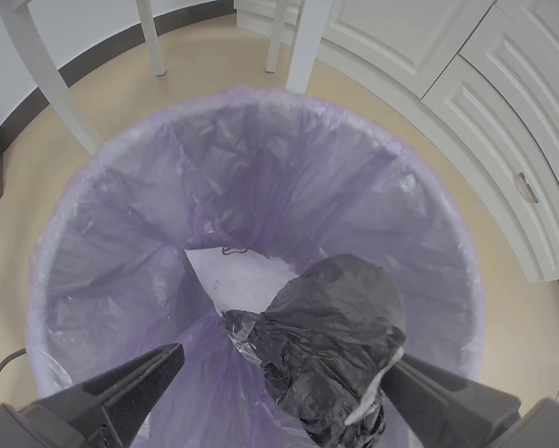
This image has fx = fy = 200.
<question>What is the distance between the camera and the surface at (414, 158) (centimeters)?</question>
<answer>The surface at (414, 158) sits about 11.0 centimeters away.</answer>
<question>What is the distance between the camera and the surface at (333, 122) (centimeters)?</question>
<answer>The surface at (333, 122) sits about 11.1 centimeters away.</answer>
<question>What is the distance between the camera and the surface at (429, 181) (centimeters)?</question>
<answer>The surface at (429, 181) sits about 10.2 centimeters away.</answer>
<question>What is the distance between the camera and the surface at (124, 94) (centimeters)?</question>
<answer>The surface at (124, 94) sits about 41.8 centimeters away.</answer>
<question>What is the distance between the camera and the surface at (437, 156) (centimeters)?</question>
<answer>The surface at (437, 156) sits about 51.1 centimeters away.</answer>
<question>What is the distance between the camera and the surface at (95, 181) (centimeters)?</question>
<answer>The surface at (95, 181) sits about 6.9 centimeters away.</answer>
